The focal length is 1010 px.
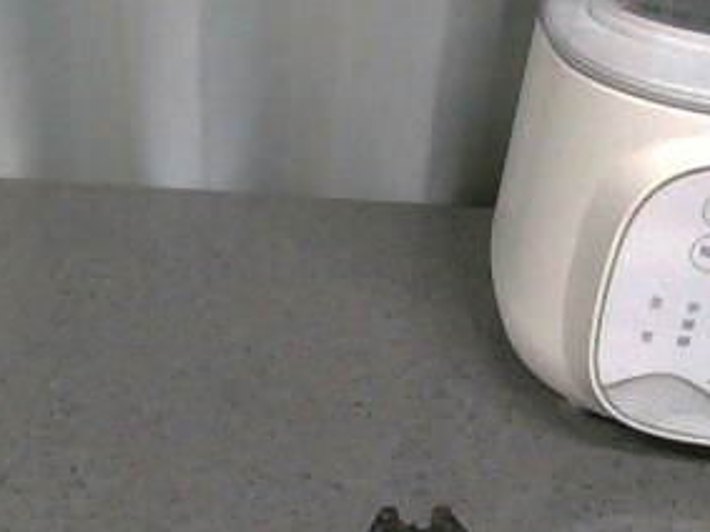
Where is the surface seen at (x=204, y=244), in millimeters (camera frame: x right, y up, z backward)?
(-95, 13, -629)

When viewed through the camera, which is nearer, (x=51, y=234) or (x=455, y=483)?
(x=455, y=483)

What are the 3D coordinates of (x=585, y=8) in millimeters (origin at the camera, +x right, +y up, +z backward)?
(102, 114, -460)

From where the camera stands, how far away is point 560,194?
44.4cm

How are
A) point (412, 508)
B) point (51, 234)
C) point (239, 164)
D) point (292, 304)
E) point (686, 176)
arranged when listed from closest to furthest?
point (686, 176) < point (412, 508) < point (292, 304) < point (51, 234) < point (239, 164)

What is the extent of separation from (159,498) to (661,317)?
0.728 feet

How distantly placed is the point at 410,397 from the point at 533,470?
0.240 ft

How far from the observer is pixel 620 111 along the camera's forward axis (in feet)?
1.329

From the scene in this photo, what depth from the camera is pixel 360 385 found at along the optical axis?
50.2 centimetres

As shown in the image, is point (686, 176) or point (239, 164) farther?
point (239, 164)

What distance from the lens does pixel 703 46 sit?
41.9 centimetres

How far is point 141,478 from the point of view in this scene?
1.393ft

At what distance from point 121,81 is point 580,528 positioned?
40.7cm

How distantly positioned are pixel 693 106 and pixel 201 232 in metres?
0.340

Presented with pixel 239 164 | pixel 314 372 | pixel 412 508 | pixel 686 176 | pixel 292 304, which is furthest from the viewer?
pixel 239 164

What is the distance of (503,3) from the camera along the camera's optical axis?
2.068 feet

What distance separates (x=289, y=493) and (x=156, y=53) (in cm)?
32.3

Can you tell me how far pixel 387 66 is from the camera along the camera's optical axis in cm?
64.5

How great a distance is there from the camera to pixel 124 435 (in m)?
0.450

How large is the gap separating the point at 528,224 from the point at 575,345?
64 millimetres

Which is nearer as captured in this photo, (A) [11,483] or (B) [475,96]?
(A) [11,483]

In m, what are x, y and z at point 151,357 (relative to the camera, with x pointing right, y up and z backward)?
(-0.104, -0.047, -0.509)

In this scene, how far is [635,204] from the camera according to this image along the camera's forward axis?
1.316 ft
